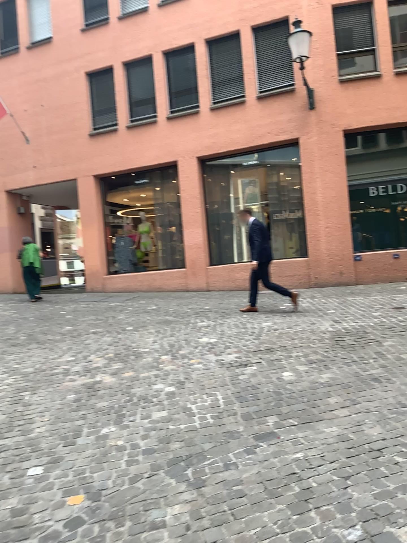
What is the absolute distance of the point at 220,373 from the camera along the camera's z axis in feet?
14.0

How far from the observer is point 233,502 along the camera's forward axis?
7.38 feet

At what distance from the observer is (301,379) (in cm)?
390

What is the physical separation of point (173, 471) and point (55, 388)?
6.42ft

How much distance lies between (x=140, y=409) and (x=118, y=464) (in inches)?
31.4

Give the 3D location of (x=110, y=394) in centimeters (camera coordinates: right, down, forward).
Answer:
(-81, 113, 394)

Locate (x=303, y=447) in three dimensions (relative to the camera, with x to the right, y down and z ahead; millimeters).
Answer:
(608, 1100, 2719)

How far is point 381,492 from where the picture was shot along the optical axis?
2.13 metres

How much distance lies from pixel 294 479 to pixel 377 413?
39.1 inches

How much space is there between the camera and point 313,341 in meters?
4.98

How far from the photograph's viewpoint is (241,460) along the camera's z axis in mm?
2682

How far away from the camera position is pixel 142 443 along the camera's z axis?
3.04 metres

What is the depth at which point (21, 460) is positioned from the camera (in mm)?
2939

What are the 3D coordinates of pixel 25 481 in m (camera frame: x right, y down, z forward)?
(-1.06, 1.29, 2.68)

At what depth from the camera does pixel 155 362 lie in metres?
4.77
